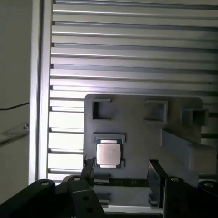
### From the camera's point of view, which is nearer: pixel (x=4, y=95) or the grey plastic fixture plate at (x=139, y=141)?
the grey plastic fixture plate at (x=139, y=141)

### what depth is the small silvery square cpu at (x=108, y=154) at
A rough figure will do.
32 centimeters

### Tell me how far into the scene pixel (x=44, y=43) sits, measured from the camera. A rough figure will do.
33 centimeters

### Tell me the distance from the viewpoint to pixel (x=83, y=29). A rough figure will do.
33 centimeters

### What is the depth value of pixel (x=74, y=22)? A rough figure will do.
33 centimeters

